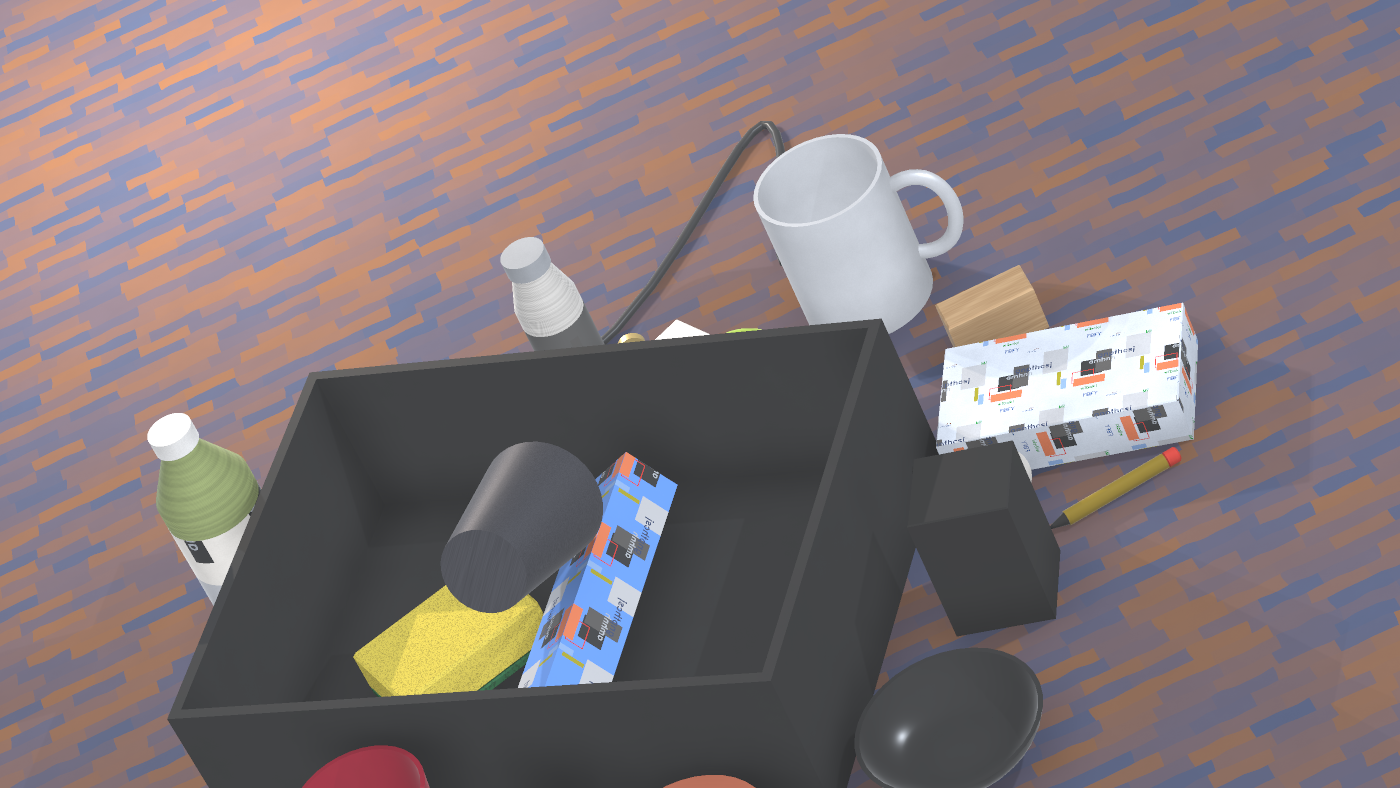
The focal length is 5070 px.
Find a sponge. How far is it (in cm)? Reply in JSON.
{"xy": [449, 648], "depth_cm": 315.6}
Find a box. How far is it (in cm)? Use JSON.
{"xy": [984, 538], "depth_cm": 300.1}
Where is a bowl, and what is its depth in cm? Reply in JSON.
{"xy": [950, 721], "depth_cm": 300.4}
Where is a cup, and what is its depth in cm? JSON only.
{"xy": [521, 526], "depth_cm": 306.1}
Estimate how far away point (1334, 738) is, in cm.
289.1
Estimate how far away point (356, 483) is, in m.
3.305
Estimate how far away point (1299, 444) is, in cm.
307.8
